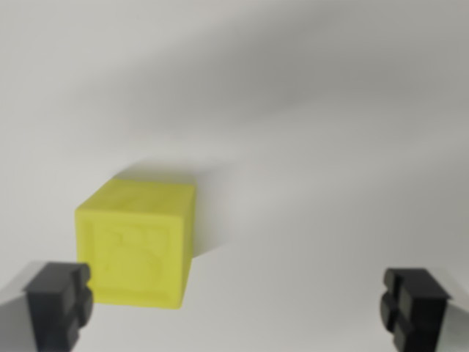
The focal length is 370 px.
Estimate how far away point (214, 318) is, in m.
0.257
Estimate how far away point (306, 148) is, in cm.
22.5
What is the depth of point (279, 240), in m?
0.242
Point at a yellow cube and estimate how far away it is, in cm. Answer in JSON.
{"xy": [139, 245], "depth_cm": 19.2}
